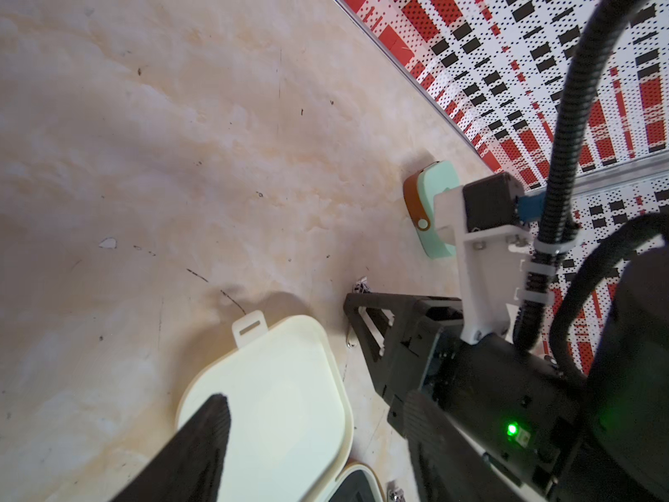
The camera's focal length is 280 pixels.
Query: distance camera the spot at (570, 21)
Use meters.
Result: 0.400 meters
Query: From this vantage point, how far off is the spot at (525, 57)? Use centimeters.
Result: 45.3 centimeters
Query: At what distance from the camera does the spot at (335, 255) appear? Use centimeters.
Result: 25.0 centimeters
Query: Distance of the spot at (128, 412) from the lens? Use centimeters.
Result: 13.2 centimeters
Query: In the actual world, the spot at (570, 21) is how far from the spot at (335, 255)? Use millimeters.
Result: 459 millimeters
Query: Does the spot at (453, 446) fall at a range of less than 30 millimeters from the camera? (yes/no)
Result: no
